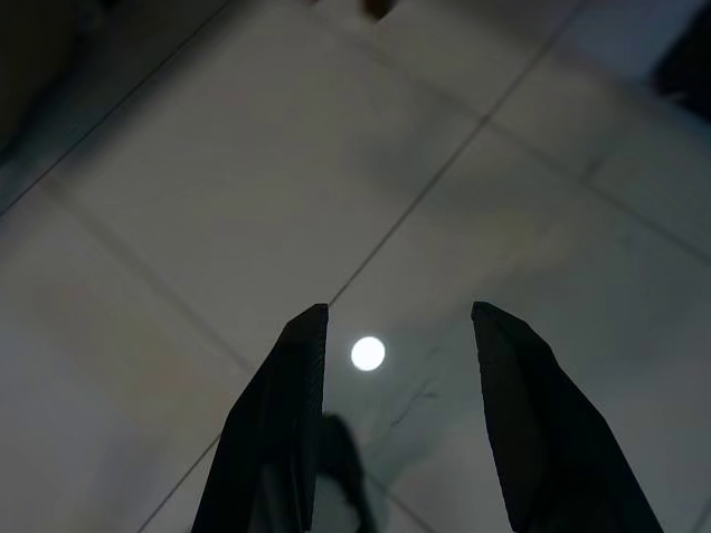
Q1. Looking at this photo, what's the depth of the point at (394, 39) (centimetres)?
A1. 85.3 centimetres

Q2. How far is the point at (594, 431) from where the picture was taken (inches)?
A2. 2.8 inches

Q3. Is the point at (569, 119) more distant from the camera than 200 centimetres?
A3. no

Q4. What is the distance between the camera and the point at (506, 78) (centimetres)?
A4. 81.6 centimetres

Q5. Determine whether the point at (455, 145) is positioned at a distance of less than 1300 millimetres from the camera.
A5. yes

